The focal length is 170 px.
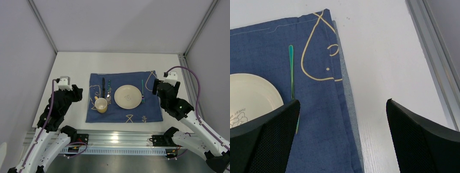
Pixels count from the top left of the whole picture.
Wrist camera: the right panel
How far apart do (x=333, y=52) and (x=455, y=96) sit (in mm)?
325

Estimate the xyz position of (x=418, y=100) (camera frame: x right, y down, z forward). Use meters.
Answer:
(0.173, 0.032, 0.395)

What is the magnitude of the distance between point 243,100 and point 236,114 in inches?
1.23

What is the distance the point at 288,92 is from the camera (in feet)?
1.223

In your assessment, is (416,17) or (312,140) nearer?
(312,140)

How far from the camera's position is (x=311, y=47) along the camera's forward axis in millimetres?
410

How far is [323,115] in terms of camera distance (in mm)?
357

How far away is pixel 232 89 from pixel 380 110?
32.5 centimetres

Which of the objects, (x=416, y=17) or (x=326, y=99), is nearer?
(x=326, y=99)

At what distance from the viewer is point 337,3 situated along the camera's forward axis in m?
0.465

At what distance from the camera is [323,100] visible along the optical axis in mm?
368

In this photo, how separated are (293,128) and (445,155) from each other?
106 mm

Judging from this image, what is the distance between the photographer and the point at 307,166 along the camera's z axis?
0.327 m

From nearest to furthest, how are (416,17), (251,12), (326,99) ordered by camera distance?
(326,99) → (251,12) → (416,17)

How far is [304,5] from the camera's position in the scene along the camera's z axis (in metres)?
0.455

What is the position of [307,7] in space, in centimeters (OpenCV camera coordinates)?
(-10.3, -21.4, 45.3)

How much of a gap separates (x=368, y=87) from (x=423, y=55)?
17.4 cm

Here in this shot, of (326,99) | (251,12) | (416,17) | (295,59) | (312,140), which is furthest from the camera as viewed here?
(416,17)

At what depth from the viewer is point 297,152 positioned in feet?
1.088

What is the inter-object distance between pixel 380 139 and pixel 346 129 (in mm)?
79

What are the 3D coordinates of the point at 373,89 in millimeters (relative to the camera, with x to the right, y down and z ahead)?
(67, 6, 395)

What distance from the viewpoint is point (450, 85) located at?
1.403ft

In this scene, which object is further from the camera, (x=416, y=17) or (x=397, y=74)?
(x=416, y=17)
